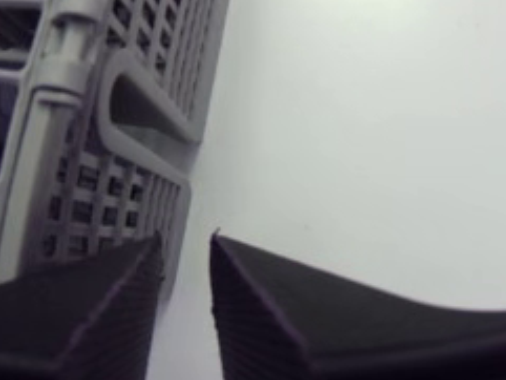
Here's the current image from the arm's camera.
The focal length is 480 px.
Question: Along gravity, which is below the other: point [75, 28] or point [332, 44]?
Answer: point [332, 44]

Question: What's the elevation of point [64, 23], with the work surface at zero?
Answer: 110 mm

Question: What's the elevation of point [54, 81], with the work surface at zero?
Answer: 111 mm

